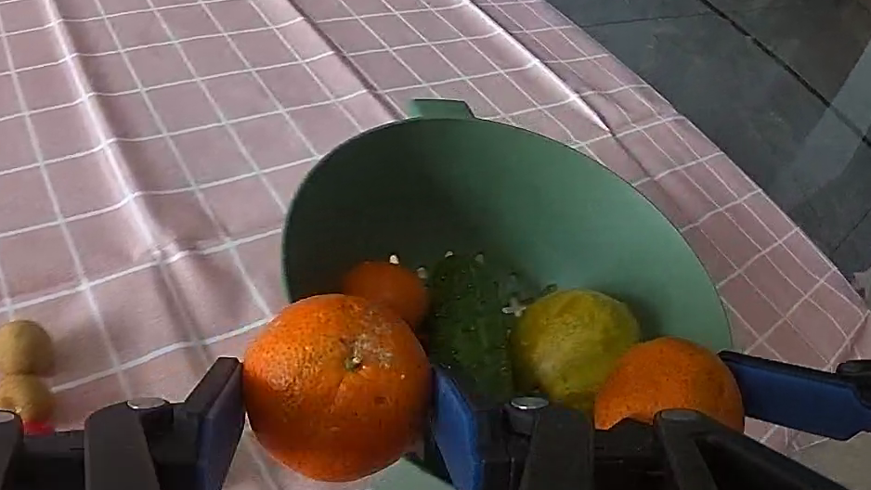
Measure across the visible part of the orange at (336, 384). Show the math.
Physical span ~ 4.1 cm
Edge pixels: (336, 294), (336, 481)
Apparent span = 481 - 294 = 187 px
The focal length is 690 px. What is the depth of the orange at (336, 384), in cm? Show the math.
Depth = focal length * physical span / apparent span = 690 * 4.1 / 187 = 15.1 cm
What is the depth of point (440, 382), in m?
0.140
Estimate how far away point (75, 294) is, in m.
0.307
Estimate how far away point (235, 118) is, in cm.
42.1
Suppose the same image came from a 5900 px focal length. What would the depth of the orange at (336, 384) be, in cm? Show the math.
Depth = focal length * physical span / apparent span = 5900 * 4.1 / 187 = 129.4 cm
